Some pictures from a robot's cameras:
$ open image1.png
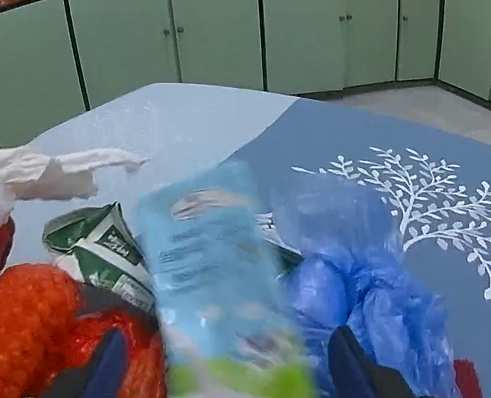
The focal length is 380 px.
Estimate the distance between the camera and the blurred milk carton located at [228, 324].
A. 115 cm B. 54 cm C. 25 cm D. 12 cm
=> D.
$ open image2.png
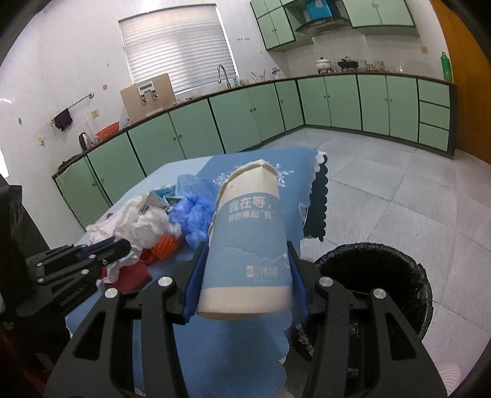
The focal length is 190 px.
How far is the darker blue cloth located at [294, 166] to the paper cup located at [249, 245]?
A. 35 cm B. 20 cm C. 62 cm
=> A.
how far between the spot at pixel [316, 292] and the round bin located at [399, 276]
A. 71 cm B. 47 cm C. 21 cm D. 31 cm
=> B.
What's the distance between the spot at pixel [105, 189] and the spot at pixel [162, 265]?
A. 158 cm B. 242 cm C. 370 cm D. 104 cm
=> A.
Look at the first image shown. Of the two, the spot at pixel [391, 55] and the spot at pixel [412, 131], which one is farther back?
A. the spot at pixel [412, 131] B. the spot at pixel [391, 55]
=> B.
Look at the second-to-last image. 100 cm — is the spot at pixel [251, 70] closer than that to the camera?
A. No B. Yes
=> A.
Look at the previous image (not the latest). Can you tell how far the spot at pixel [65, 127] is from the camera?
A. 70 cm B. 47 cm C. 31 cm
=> B.
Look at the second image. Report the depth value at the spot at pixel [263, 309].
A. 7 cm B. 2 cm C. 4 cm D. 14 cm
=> A.
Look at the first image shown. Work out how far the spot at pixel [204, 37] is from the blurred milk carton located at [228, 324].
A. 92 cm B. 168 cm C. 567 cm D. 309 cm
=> B.
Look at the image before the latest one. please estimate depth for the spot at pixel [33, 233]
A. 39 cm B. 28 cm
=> B.
